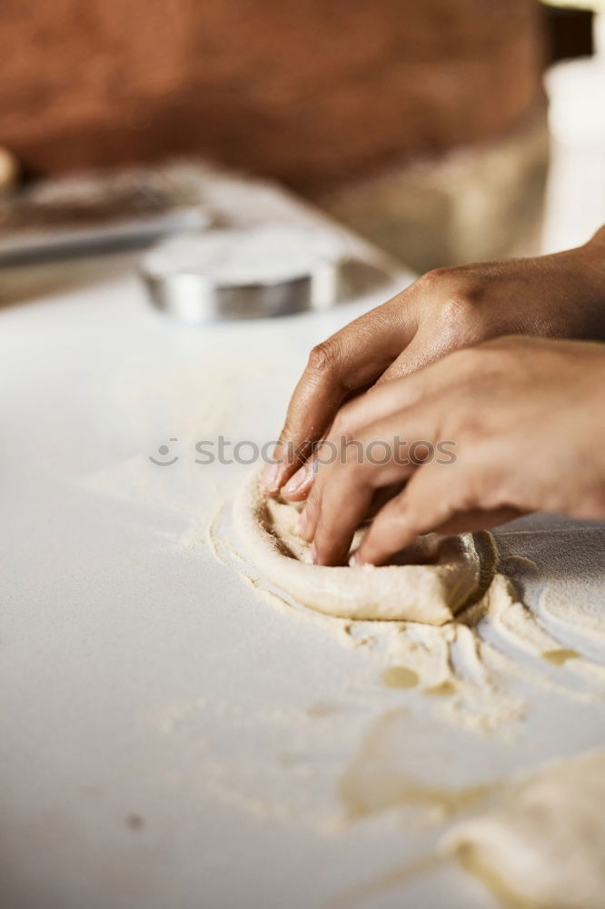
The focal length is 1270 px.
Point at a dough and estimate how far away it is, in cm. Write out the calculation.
Location: (363, 583)
Opposite edges: (240, 537), (469, 595)
Span in the image = sqrt((469 - 240)^2 + (595 - 537)^2) = 236 px
Physical span ≈ 12.0 cm
Distance from the camera = focal length * physical span / span in the image = 1270 * 12.0 / 236 = 64.6 cm
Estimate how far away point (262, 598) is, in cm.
65.3
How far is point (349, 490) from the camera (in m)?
0.640
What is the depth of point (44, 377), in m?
0.930
